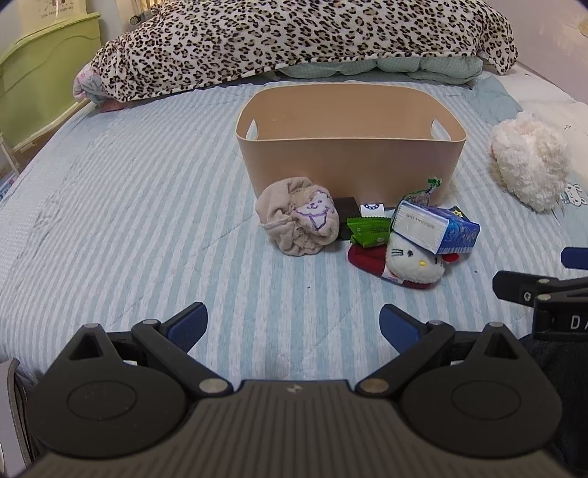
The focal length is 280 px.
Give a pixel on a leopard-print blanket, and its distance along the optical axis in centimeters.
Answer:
(294, 40), 61.6 centimeters

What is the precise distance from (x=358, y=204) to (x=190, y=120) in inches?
18.91

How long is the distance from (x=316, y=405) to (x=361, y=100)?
0.47m

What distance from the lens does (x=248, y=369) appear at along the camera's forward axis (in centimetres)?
24.3

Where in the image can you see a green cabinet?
(40, 66)

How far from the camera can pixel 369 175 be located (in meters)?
0.31

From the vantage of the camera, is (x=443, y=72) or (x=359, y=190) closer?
(x=359, y=190)

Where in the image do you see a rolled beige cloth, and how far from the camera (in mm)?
(298,221), 296 mm

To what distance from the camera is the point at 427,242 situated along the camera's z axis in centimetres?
25.0

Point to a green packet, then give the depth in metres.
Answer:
(369,230), 0.277 metres

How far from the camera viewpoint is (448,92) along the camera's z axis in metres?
0.63

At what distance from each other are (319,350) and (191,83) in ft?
2.70

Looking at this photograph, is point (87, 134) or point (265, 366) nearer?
point (265, 366)

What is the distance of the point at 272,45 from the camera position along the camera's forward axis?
2.051ft

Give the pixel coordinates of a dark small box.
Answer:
(347, 211)

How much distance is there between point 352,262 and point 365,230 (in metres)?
0.05

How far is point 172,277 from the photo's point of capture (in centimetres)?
31.4

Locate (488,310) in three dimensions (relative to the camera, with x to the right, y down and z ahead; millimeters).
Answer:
(227, 84, 255)

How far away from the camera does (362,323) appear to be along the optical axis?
0.871 feet

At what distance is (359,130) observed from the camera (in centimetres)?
46.3

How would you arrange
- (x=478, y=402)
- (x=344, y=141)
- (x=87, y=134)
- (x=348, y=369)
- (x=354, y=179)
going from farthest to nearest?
(x=87, y=134) → (x=354, y=179) → (x=344, y=141) → (x=348, y=369) → (x=478, y=402)

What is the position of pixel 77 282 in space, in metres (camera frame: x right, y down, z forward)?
(-0.325, 0.064, 0.311)

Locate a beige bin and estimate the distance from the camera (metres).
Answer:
[349, 162], 0.300 metres
